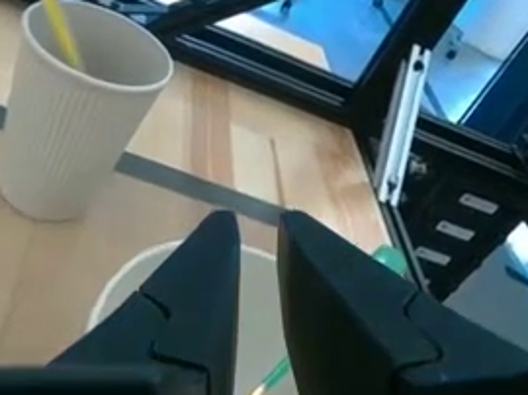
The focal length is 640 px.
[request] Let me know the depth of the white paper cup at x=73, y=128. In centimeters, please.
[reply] It's roughly 33.9 cm from the lens.
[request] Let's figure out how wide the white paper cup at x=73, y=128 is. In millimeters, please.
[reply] Close to 73 mm.
